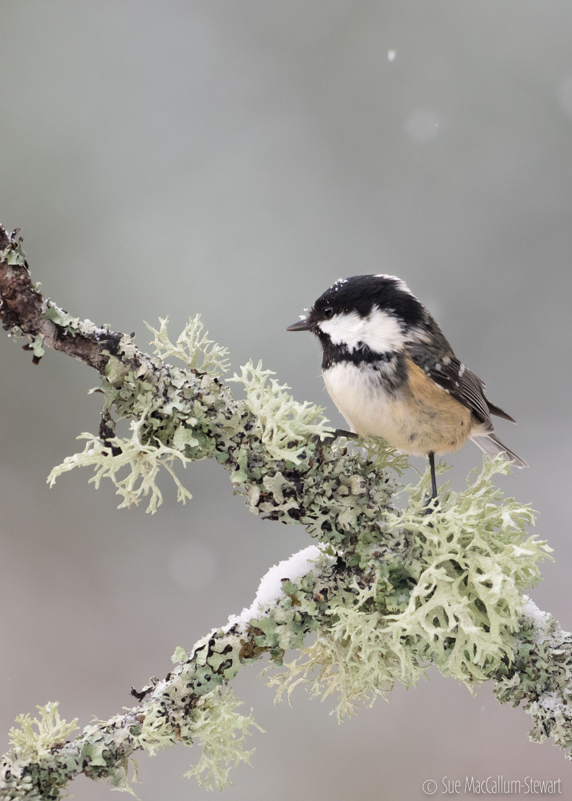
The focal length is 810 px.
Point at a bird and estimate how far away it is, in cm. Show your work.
Position in the image: (399, 372)
Endpoints: (324, 293), (517, 466)
Size in the image = sqrt((517 - 324)^2 + (466 - 293)^2) = 259 px
True size: about 8.3 cm
Distance from the camera = focal length * true size / size in the image = 810 * 8.3 / 259 = 26.0 cm
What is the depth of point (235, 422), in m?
0.216
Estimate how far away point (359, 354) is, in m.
0.255
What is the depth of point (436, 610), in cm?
21.4
